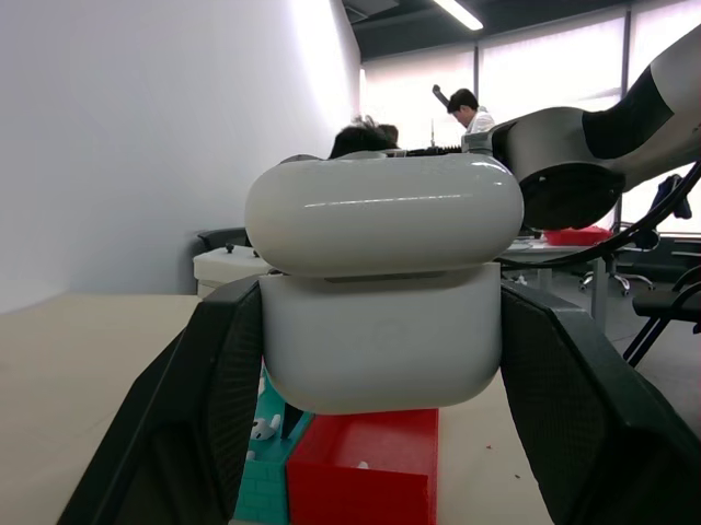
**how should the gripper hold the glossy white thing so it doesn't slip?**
firmly, from both sides

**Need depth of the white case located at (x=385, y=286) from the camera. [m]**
0.09 m.

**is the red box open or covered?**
the red box is open at the top.

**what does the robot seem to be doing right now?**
it seems to be holding a rounded white object between its fingers above the table, maybe to put it somewhere.

